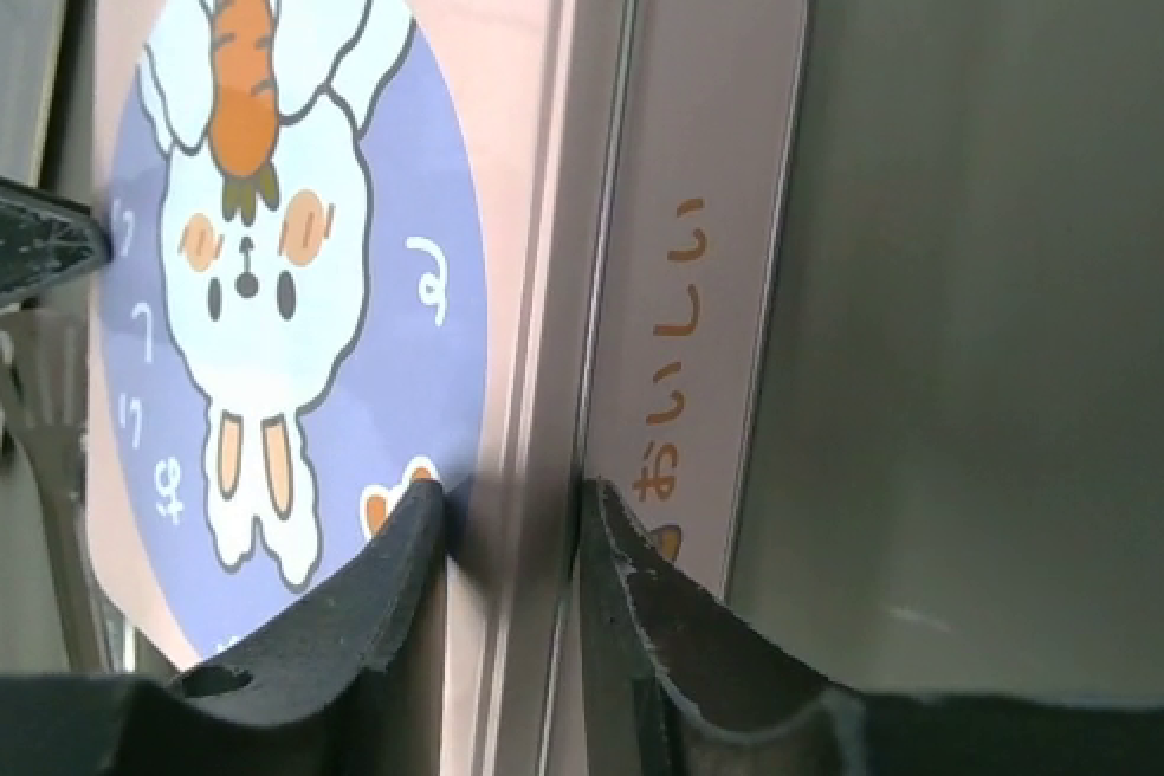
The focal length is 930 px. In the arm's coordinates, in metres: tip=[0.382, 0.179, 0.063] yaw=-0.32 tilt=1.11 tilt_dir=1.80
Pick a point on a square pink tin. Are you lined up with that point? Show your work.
Square pink tin: at (445, 91)
Where the gripper would land, going straight down: (695, 481)
Error right in the image ~ -0.002 m
Error up in the image ~ 0.064 m
Image right, in the arm's axes = (cos(yaw), sin(yaw)) = (cos(-0.32), sin(-0.32)) = (0.949, -0.315)
Image up, in the arm's axes = (-sin(yaw), cos(yaw)) = (0.315, 0.949)
Move = error right * image right + error up * image up = -0.002 * (0.949, -0.315) + 0.064 * (0.315, 0.949) = (0.018, 0.061) m
Goal = tip + move = (0.382, 0.179) + (0.018, 0.061) = (0.400, 0.240) m
Length of the move = sqrt(0.018**2 + 0.061**2) = 0.064 m
Lined up (within 0.02 m)? 0.064 >= 0.02, so no
